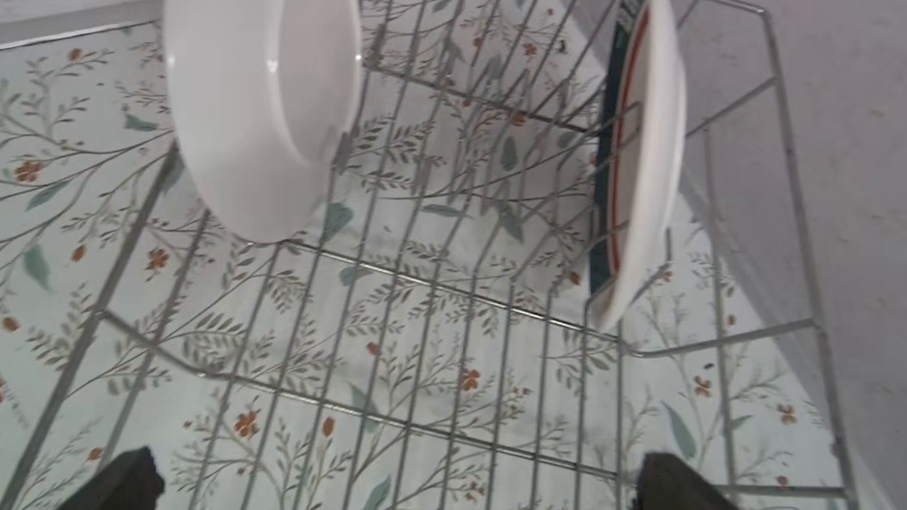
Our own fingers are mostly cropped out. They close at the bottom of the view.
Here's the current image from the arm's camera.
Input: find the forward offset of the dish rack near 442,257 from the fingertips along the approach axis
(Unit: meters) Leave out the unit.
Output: 0.238
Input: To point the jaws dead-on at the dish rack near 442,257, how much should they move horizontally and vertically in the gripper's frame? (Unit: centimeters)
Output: right 3.3; down 10.7
